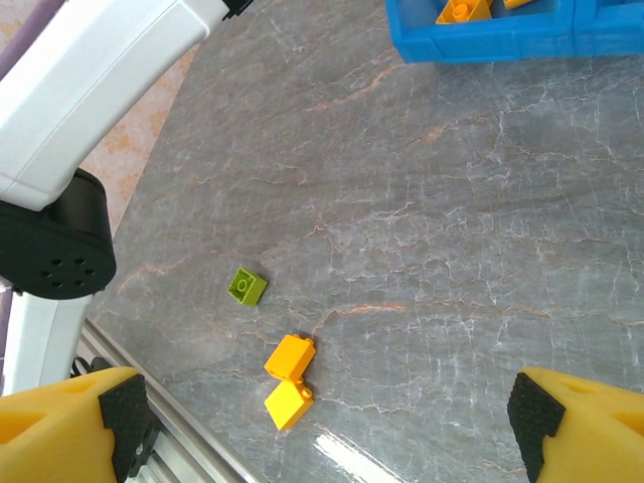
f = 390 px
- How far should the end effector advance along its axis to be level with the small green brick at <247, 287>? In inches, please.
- 11.5 inches
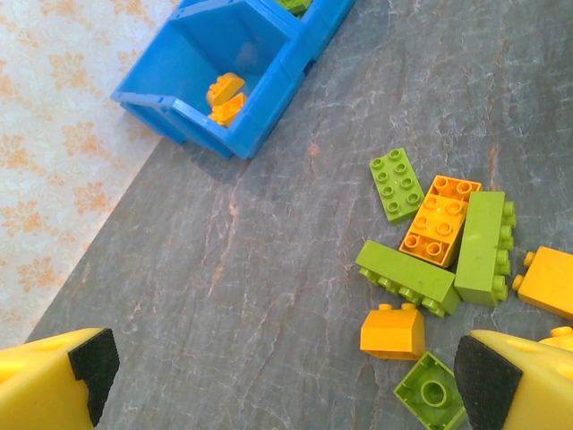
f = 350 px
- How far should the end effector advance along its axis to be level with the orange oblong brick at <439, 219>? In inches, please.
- 5.8 inches
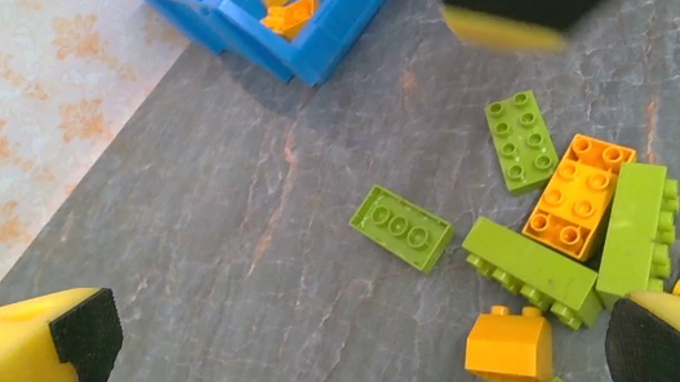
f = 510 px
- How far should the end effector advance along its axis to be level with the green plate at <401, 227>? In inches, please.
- 7.3 inches
